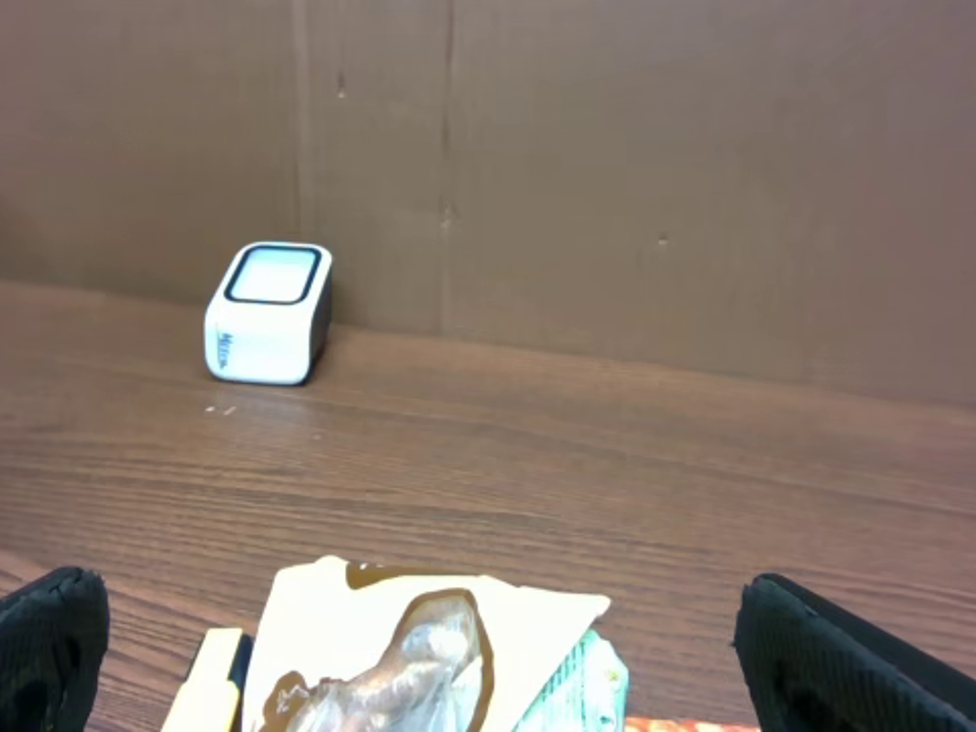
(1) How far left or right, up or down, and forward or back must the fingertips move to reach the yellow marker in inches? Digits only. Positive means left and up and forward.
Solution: +3.5, -6.1, +5.1
